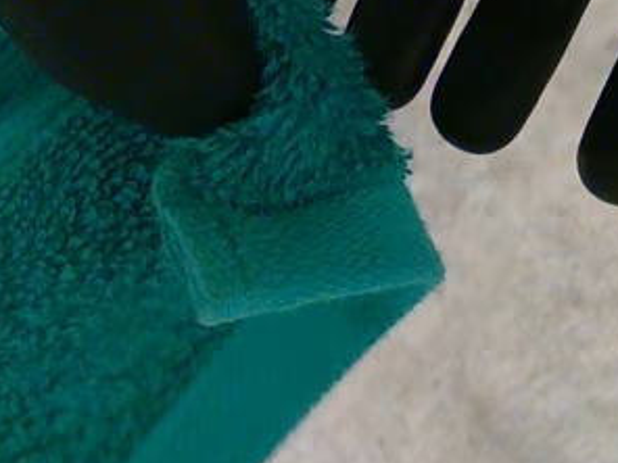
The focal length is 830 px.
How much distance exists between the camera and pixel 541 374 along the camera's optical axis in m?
0.560

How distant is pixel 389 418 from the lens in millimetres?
604

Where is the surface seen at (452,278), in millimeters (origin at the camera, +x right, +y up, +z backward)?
(103, -33, -587)

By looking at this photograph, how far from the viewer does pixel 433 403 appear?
591 mm

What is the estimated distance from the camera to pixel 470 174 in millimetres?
582

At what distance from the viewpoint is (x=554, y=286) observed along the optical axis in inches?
21.90

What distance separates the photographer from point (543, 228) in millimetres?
558

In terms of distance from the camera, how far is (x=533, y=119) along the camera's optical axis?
1.836 ft

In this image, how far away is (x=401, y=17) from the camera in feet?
0.446

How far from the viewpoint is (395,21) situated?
136 mm
